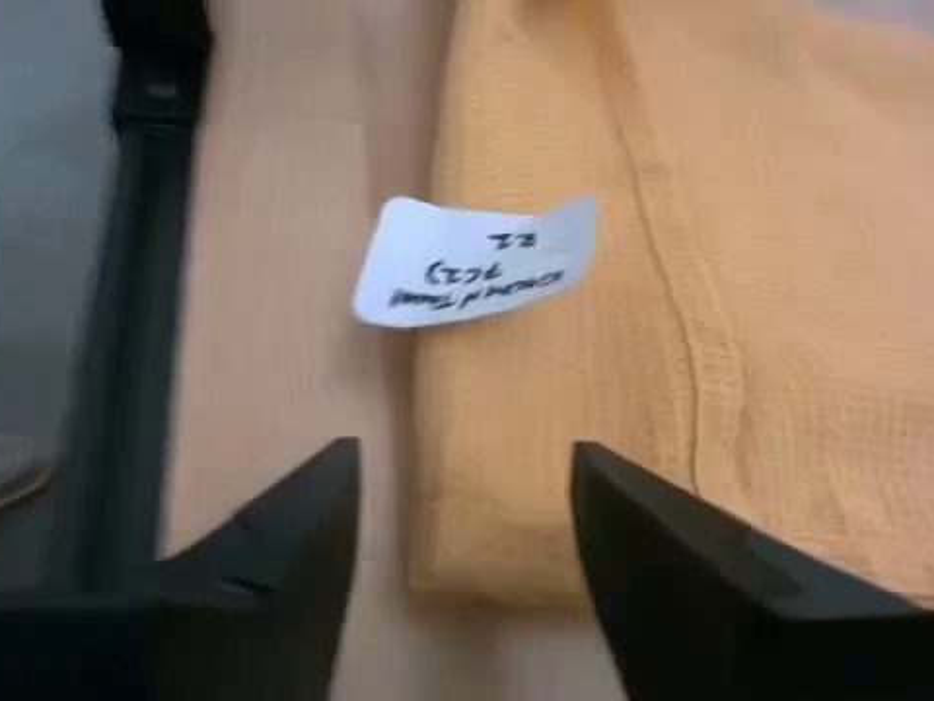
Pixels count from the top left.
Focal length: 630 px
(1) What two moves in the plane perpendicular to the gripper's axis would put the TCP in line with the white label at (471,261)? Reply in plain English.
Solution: Go 0.3 centimetres right and 2.6 centimetres up.
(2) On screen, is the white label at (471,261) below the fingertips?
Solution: No.
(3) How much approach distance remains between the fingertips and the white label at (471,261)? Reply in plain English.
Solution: Something like 4.3 centimetres.
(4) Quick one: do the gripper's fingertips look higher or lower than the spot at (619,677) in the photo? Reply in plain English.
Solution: The gripper's fingertips are higher in the photo.
